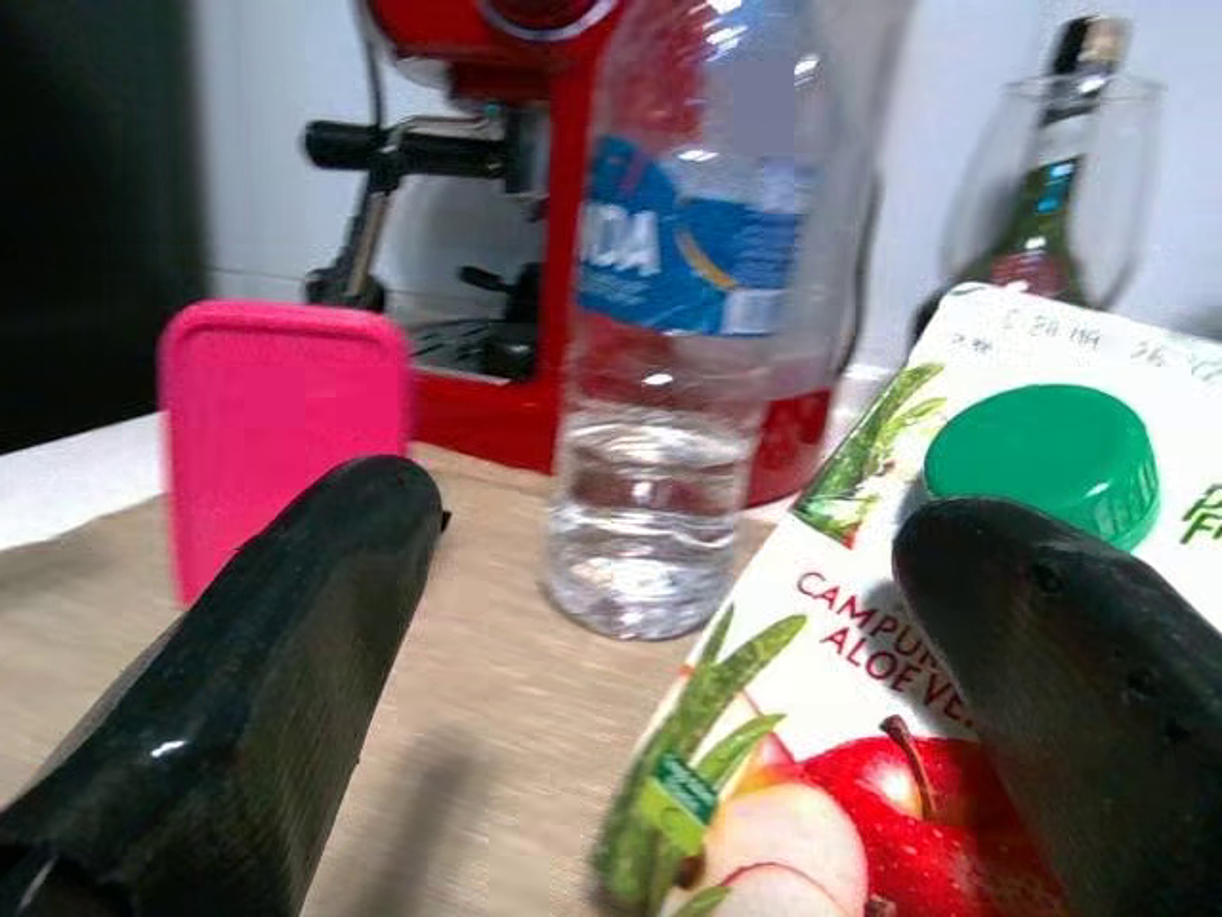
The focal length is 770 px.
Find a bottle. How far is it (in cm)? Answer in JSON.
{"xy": [711, 85], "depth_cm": 19.7}
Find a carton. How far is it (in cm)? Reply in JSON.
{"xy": [812, 778], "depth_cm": 10.9}
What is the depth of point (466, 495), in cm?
33.0
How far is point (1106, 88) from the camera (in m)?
0.371
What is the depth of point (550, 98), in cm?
33.4
